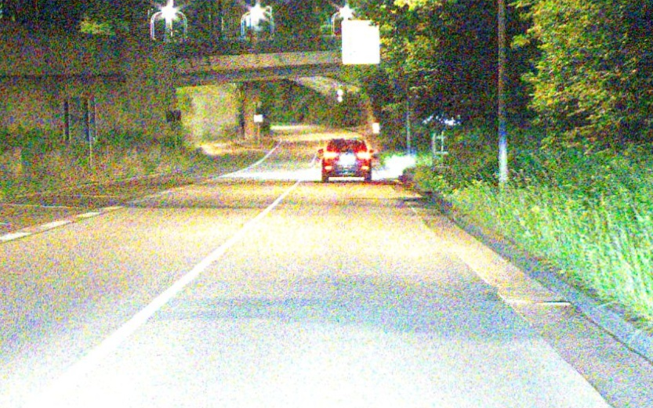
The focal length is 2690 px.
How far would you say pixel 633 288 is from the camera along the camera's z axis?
22381 millimetres

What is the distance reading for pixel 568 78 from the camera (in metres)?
44.9

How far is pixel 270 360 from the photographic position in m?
18.5

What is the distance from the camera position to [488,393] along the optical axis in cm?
1639

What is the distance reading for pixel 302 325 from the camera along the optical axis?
22.0 m

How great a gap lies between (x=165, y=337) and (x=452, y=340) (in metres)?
2.21

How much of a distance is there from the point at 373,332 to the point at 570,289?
247 inches

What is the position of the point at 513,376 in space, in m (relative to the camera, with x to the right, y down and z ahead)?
(1.23, 1.12, 17.59)

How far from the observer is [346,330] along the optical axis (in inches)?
852

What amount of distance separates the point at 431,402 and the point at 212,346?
4369 millimetres

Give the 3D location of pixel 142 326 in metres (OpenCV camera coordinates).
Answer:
(-1.49, 0.98, 21.74)

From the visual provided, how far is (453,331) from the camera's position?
858 inches

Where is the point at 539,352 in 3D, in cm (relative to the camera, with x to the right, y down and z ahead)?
(155, 108, 1951)

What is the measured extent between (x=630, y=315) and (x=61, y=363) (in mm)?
5230

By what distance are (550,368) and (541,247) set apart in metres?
15.3

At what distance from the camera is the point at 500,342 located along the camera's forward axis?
20393 mm

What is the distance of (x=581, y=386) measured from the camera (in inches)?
668
